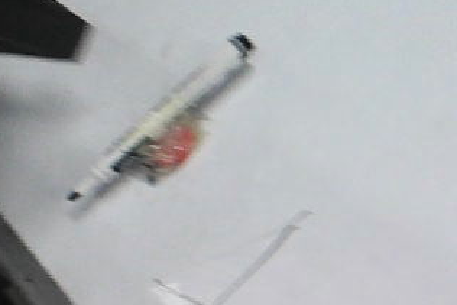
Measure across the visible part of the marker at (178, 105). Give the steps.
Actual size ≈ 14.7 cm
Opposite edges: (70, 200), (250, 43)
Size in the image = sqrt((250 - 70)^2 + (200 - 43)^2) = 239 px
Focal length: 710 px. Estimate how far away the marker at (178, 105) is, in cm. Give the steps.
Depth = focal length * actual size / size in the image = 710 * 14.7 / 239 = 43.7 cm
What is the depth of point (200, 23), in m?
0.458
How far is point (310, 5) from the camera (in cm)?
43.1
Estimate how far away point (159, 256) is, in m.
0.406
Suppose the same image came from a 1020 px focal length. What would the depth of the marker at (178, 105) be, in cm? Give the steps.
Depth = focal length * actual size / size in the image = 1020 * 14.7 / 239 = 62.7 cm
